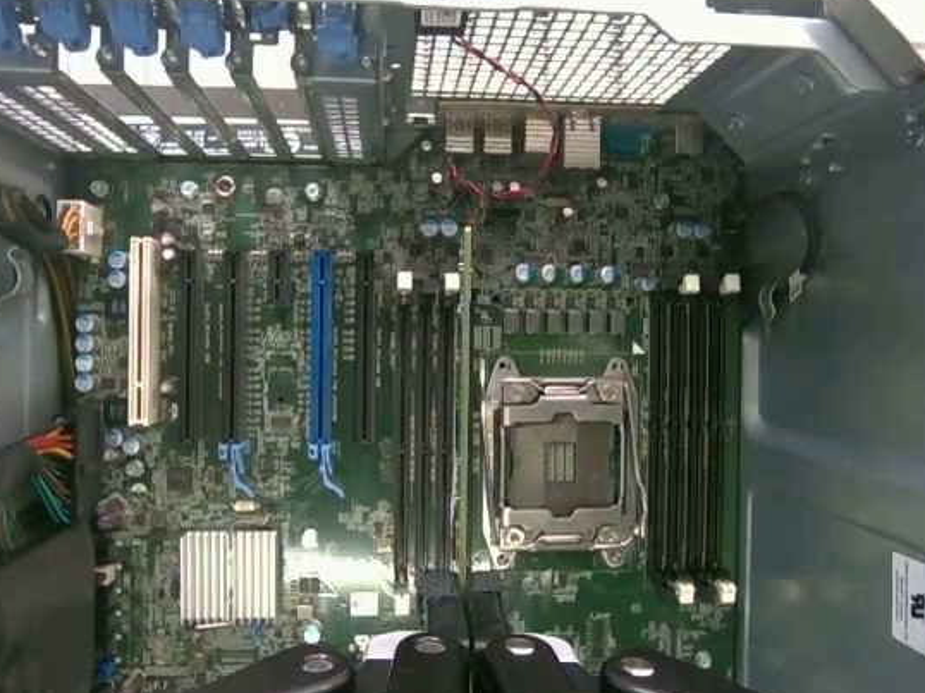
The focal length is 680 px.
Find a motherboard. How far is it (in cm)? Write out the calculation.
Pixel: (368, 379)
Endpoints: (106, 440), (737, 395)
Apparent size = √((737 − 106)² + (440 − 395)²) = 633 px
Real size ≈ 30.4 cm
Depth = focal length × real size / apparent size = 680 × 30.4 / 633 = 32.7 cm
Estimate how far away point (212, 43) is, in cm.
20.6
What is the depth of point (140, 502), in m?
0.32
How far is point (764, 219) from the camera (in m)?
0.32
